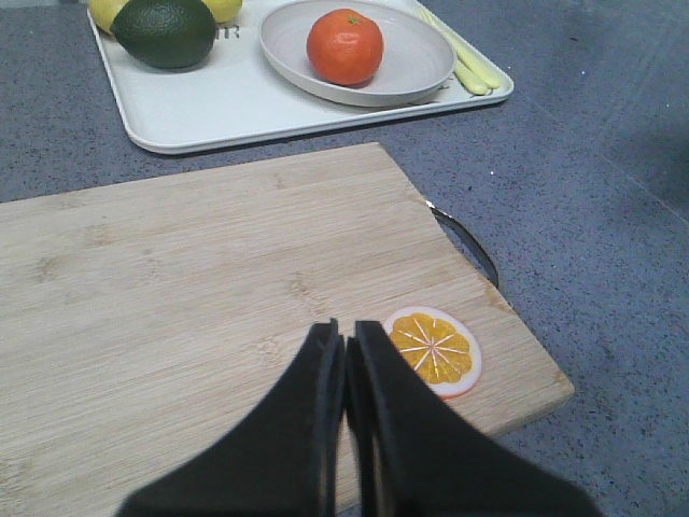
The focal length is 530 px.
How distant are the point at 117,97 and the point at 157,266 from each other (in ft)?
0.611

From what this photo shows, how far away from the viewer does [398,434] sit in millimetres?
74

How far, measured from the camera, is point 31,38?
1.642 ft

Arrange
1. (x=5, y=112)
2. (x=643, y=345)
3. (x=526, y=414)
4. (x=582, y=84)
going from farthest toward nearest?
(x=582, y=84)
(x=5, y=112)
(x=643, y=345)
(x=526, y=414)

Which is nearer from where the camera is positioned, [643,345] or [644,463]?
[644,463]

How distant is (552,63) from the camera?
2.037 ft

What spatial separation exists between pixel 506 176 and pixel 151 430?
33.3 cm

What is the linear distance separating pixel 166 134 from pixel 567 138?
364 mm

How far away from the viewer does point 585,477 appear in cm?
27.5

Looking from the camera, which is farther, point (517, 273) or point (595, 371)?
point (517, 273)

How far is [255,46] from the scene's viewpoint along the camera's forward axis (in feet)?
1.786

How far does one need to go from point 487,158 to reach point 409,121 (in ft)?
0.262

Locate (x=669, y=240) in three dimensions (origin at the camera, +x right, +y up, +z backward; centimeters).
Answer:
(25.2, -0.5, -41.4)

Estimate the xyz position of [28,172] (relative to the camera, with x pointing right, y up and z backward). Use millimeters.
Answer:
(-223, 43, -375)

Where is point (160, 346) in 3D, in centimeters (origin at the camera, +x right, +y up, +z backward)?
(-9.7, -5.9, -27.9)

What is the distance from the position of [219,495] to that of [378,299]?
10.30 inches

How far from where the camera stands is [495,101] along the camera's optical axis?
523 millimetres

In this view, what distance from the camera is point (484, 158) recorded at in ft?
1.514

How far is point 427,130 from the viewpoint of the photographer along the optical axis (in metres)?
0.482

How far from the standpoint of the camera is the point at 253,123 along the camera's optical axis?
17.63 inches

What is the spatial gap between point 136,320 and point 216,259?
0.196 feet

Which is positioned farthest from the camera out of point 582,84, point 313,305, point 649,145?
point 582,84

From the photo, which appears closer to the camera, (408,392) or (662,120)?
(408,392)
